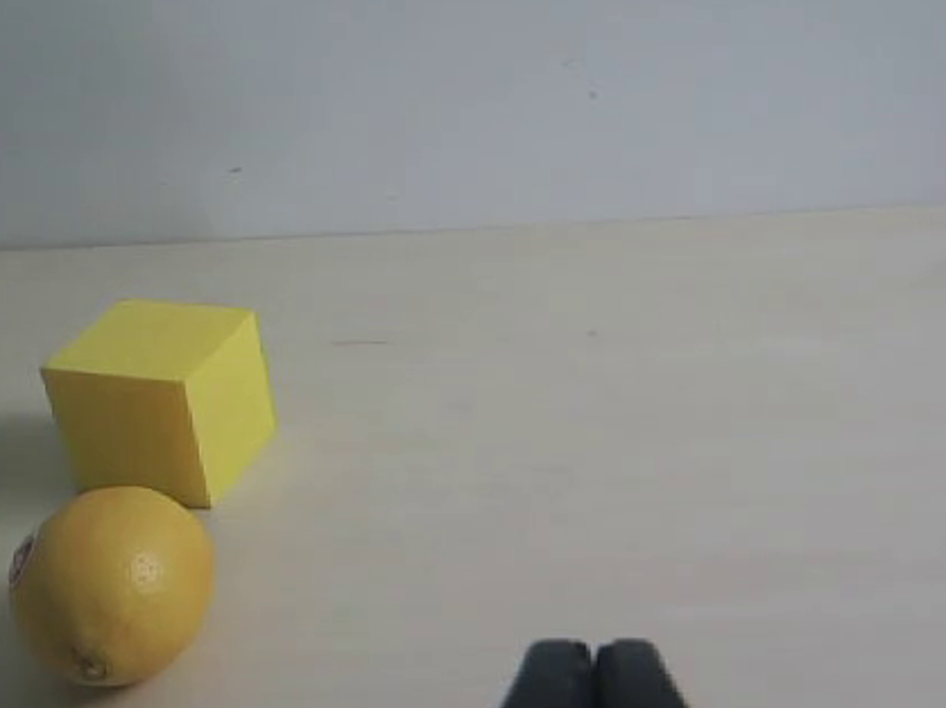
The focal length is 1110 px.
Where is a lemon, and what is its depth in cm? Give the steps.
Pixel: (112, 582)
Endpoints: (48, 520), (179, 651)
Apparent span = sqrt((179 - 48)^2 + (651 - 520)^2) = 185 px
Actual span: about 5.6 cm
Distance = focal length * actual span / apparent span = 1110 * 5.6 / 185 = 33.6 cm
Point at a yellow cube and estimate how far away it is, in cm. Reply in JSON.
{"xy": [161, 401], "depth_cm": 42.0}
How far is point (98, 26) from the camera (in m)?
0.591
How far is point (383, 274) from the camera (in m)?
0.622
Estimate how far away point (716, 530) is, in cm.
42.9
